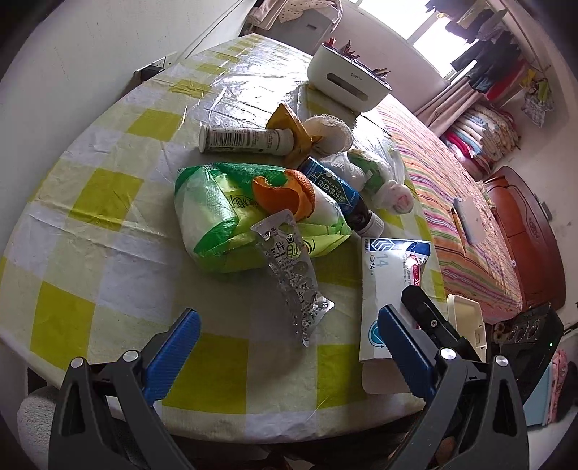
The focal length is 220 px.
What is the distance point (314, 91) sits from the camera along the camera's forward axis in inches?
17.53

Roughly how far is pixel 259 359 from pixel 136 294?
98 millimetres

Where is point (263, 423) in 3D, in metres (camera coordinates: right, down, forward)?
(-0.018, 0.125, 0.119)

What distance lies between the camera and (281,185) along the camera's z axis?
0.528 ft

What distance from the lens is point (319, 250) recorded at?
17.3cm

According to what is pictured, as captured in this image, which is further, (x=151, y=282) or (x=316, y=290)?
(x=316, y=290)

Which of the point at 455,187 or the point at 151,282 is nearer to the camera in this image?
the point at 151,282

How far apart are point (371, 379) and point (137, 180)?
268mm

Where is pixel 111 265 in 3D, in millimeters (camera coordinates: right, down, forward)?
(-126, 14, 120)

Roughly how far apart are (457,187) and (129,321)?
109.3cm

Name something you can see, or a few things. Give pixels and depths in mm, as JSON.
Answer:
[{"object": "spent silver blister strip", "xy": [293, 278], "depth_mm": 154}, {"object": "green-and-white crinkled plastic packet", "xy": [217, 213], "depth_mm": 140}, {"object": "blue label", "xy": [340, 195], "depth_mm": 207}, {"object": "yellow-and-white checked plastic tablecloth", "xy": [108, 195], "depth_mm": 137}, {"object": "barcode", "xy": [246, 139], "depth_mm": 206}]

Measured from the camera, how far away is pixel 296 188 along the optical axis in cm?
15.1

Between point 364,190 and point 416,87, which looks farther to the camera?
point 416,87

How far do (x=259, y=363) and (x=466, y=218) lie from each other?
70.3 centimetres

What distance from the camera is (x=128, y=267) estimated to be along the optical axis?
127mm

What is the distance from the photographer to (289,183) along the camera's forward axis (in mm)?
153

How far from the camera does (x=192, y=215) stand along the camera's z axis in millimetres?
140

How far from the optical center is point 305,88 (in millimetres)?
429
